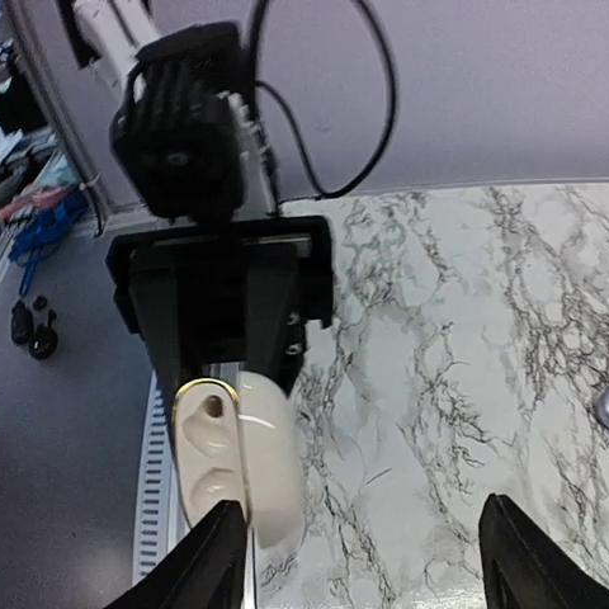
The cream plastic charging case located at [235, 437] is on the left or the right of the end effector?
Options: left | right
left
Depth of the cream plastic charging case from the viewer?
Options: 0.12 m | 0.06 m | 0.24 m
0.12 m
